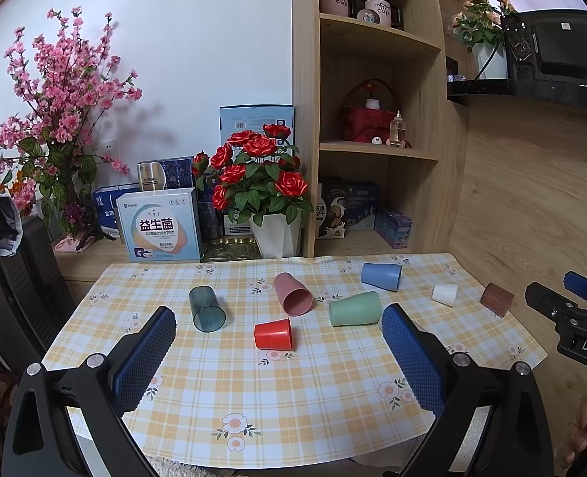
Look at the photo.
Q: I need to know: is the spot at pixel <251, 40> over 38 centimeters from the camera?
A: Yes
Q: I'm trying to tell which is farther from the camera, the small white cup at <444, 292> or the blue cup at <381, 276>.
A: The blue cup
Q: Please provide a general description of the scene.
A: Several cups in various colours lie on a table covered with a checked, floral-patterned cloth. Behind the table are boxes, flower arrangements and a wooden shelving unit. Black and blue robotic gripper parts are visible in the foreground and at the right edge.
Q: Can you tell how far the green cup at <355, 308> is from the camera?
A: 51.7 centimeters
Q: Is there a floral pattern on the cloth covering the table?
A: Yes, there is.
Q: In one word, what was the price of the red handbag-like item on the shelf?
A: Unknown; the photo cannot tell.
